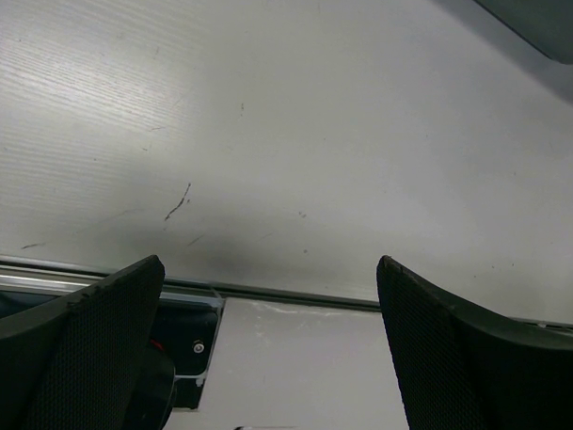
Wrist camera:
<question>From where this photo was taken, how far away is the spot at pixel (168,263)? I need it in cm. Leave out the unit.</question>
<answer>34</answer>
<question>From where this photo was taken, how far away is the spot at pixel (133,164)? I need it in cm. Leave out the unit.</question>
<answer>31</answer>
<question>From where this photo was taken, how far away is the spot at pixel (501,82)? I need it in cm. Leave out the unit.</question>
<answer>44</answer>
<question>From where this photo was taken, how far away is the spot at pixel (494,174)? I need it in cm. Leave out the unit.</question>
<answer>46</answer>
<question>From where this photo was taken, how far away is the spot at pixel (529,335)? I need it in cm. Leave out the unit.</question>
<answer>7</answer>
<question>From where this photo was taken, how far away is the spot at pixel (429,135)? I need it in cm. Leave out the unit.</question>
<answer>42</answer>
